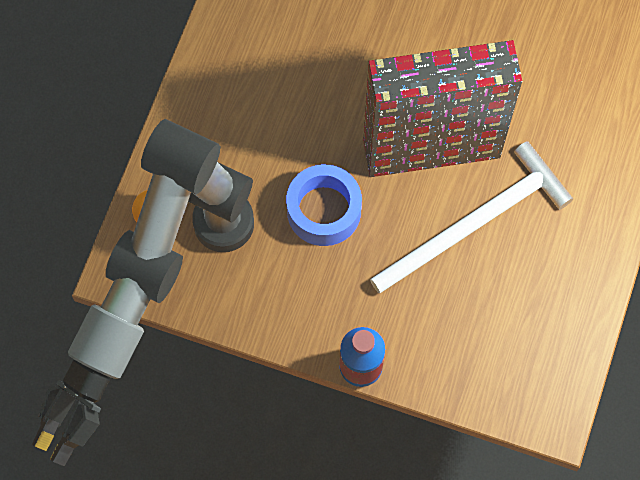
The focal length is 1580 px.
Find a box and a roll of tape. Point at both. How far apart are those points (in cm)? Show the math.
Box: at (439, 107), depth ≈ 214.2 cm
Roll of tape: at (320, 180), depth ≈ 231.7 cm
Gap across the image ≈ 18.6 cm
Depth gap = 231.7 − 214.2 = 17.5 cm
Straight-line distance = √(gap across the image² + depth gap²) = √(18.6² + 17.5²) = 25.5 cm
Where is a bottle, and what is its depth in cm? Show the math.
Position in the image: (362, 356)
Edges: (340, 357), (383, 357)
Apparent span = 383 − 340 = 43 px
Actual span ≈ 5.9 cm
Distance = focal length × actual span ÷ apparent span = 1580 × 5.9 ÷ 43 = 216.8 cm
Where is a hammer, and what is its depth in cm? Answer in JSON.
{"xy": [481, 216], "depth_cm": 230.2}
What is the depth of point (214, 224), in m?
2.253
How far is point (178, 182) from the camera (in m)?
1.907
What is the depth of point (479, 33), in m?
2.428
